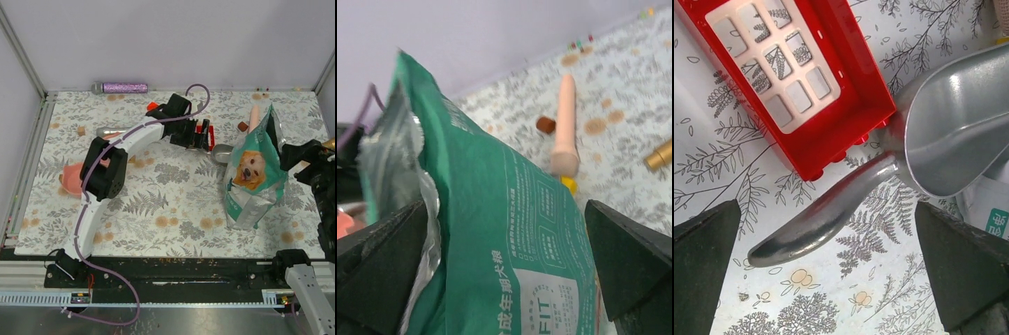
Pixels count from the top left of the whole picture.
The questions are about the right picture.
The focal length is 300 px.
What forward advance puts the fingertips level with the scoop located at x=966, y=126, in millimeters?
Around 96 mm to go.
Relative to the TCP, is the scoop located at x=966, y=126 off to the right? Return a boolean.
True
